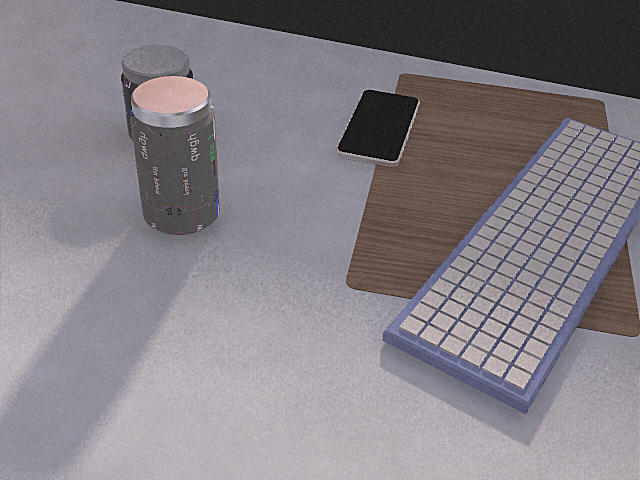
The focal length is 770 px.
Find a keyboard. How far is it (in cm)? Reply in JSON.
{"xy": [527, 267], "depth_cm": 70.6}
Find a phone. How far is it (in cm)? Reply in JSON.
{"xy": [378, 128], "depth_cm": 89.4}
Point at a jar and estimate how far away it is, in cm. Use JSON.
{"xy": [175, 154], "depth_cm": 68.0}
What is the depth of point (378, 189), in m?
0.817
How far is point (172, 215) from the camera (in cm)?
72.4
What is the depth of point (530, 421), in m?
0.595
